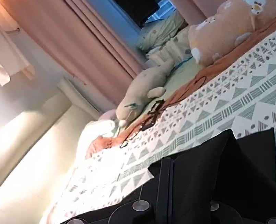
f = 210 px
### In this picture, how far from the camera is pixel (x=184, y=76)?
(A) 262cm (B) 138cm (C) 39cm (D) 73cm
B

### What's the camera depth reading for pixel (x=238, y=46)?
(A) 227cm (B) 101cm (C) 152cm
B

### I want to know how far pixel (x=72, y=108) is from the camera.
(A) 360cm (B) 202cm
B

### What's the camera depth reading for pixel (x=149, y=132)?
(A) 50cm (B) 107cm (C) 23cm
B

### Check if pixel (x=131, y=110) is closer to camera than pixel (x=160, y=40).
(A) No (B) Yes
B

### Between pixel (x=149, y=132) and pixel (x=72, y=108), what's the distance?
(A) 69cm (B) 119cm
B

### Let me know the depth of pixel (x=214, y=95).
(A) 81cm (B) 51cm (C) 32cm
A

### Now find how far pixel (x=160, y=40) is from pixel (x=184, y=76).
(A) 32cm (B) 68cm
B

